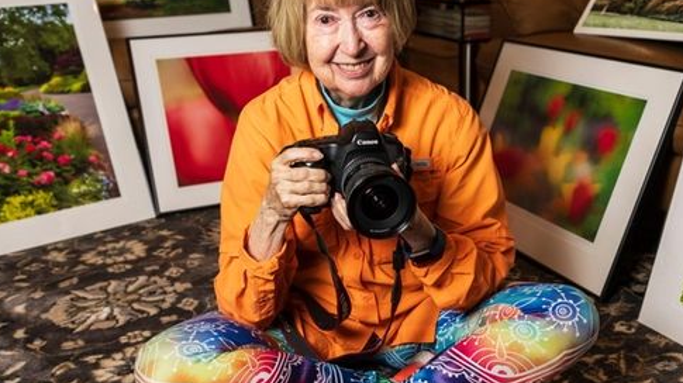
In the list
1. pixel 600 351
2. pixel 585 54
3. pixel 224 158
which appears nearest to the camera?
pixel 600 351

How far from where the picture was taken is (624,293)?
1.78 m

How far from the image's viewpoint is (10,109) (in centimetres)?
225

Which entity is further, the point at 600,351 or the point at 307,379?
the point at 600,351

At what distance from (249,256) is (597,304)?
3.28 feet

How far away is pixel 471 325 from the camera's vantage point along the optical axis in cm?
122

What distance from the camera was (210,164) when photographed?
8.11 feet

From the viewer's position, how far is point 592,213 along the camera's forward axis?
1.81 meters

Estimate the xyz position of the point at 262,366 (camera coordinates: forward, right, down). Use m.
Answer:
(1.09, -0.12, 0.26)

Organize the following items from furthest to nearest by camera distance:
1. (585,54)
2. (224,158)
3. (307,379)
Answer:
(224,158)
(585,54)
(307,379)

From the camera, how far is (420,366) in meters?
1.26

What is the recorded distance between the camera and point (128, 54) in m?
2.43

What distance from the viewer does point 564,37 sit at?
227 centimetres

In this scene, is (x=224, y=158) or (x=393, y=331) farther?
(x=224, y=158)

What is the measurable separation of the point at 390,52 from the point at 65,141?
1.48m

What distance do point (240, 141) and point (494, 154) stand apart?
111 centimetres

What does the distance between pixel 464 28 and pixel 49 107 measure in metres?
1.49

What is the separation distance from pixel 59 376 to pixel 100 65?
116 cm

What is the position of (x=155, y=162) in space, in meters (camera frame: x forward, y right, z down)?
(2.41, -0.60, -0.09)

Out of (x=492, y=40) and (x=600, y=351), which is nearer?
(x=600, y=351)

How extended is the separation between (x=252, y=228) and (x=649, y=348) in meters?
0.96

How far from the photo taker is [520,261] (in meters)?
2.00

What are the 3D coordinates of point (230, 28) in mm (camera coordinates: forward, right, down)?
(2810, -420, -619)
